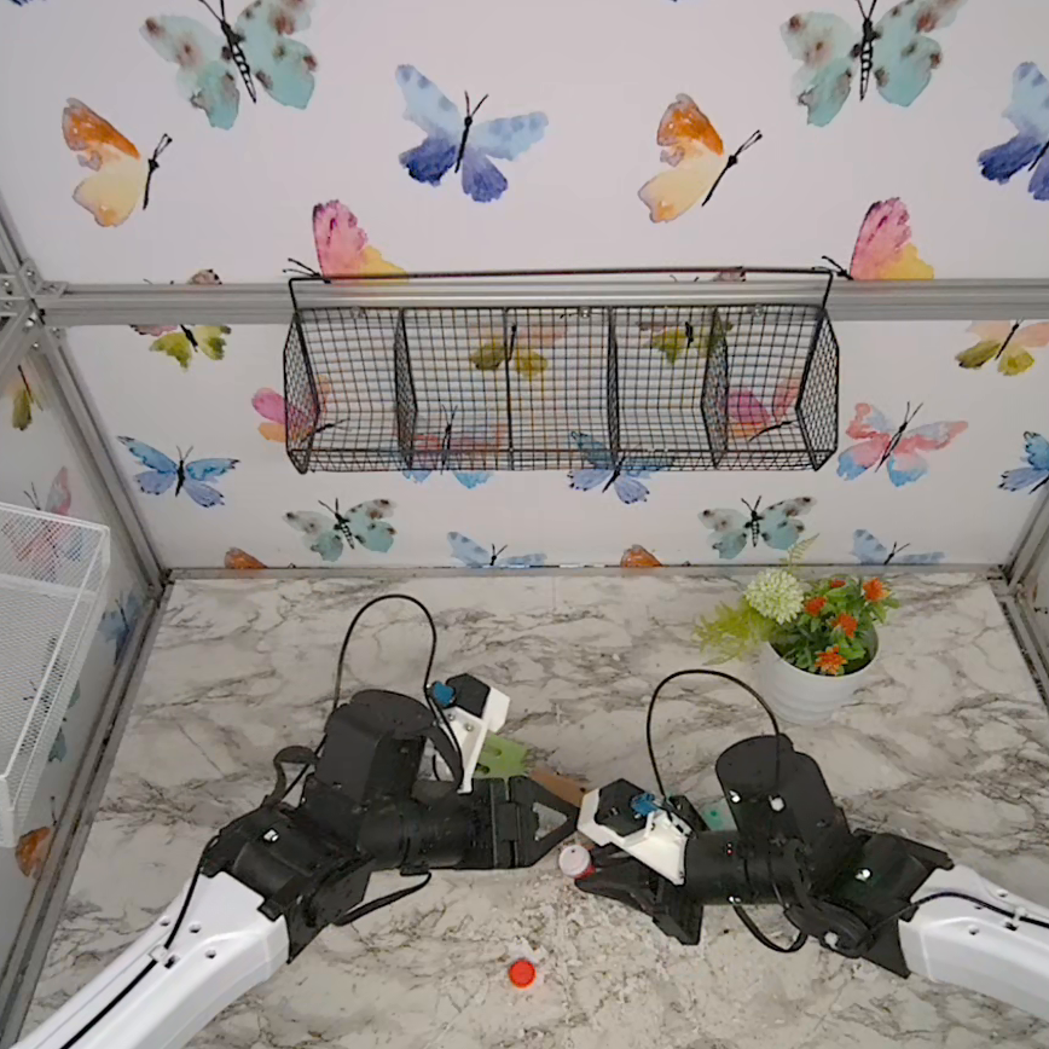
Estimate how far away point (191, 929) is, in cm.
50.3
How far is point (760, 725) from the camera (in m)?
1.076
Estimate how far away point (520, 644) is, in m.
1.161
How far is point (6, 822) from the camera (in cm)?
66.1
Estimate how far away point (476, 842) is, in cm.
66.2
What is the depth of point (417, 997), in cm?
88.1
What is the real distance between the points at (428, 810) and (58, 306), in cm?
69.8
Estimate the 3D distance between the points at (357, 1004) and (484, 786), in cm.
34.8
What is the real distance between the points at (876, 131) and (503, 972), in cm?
87.3
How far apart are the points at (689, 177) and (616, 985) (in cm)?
78.7
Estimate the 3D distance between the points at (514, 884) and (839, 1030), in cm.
34.2
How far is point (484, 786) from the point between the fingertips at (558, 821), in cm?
11.1
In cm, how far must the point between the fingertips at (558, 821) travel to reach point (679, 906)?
11.9
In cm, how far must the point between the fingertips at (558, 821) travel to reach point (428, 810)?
13.9
